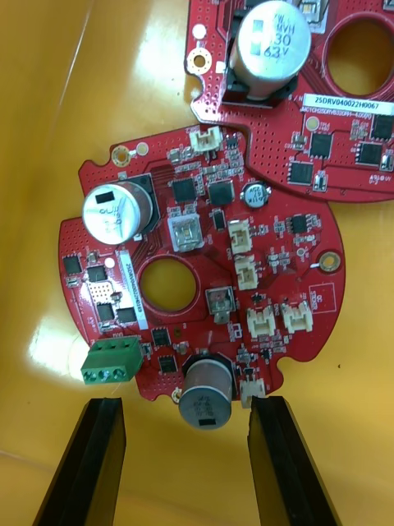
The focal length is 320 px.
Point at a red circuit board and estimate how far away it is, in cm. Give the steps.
Position in the image: (283, 265)
Endpoints: (60, 270), (343, 252)
Span in pixels = √((343 − 60)² + (270 − 252)²) = 284 px
True span ≈ 9.0 cm
Distance from the camera = focal length × true span / span in pixels = 320 × 9.0 / 284 = 10.1 cm
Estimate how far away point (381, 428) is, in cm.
12.8
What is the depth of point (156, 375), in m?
0.114
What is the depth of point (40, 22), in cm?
8.7
